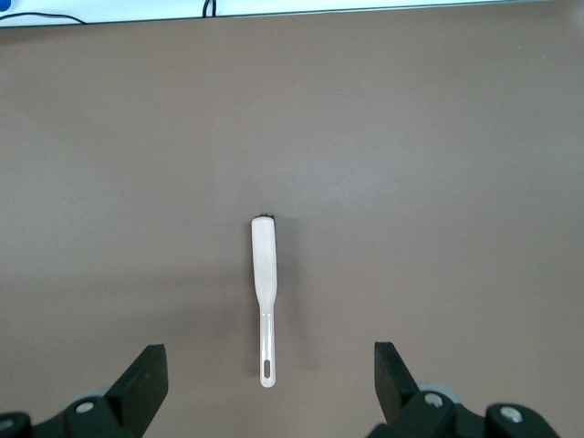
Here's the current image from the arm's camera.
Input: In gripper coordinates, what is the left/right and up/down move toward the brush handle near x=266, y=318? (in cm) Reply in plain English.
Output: The sideways and vertical offset from the gripper's axis to the brush handle near x=266, y=318 is 3.2 centimetres to the left and 15.6 centimetres down.
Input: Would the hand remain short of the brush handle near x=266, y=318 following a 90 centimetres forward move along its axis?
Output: No.
